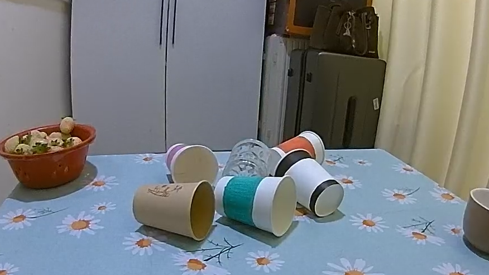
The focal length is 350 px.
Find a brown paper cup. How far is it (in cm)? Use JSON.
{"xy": [182, 209], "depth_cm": 37.8}
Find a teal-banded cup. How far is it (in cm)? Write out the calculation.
Location: (257, 201)
Endpoints: (215, 205), (294, 206)
Size in pixels = √((294 - 215)² + (206 - 205)²) = 79 px
True size ≈ 10.2 cm
Depth = focal length × true size / size in pixels = 350 × 10.2 / 79 = 45.2 cm
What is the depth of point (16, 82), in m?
0.923
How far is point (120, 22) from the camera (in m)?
1.458
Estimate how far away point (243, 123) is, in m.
1.869
